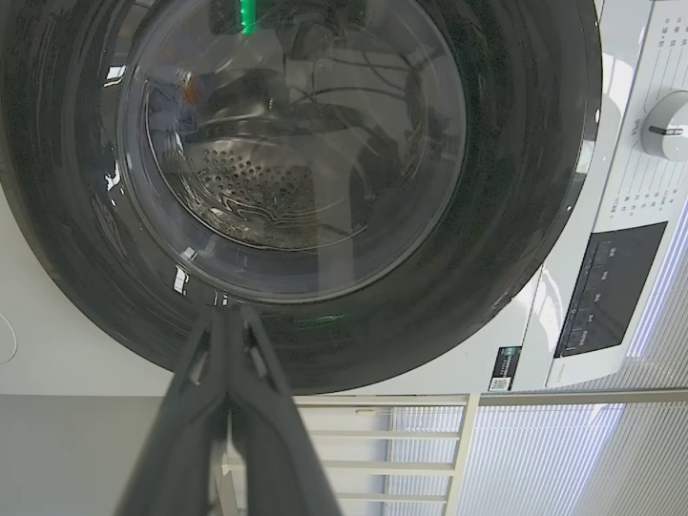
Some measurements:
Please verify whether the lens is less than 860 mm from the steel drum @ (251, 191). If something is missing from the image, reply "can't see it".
yes
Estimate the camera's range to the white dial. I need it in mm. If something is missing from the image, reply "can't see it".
376
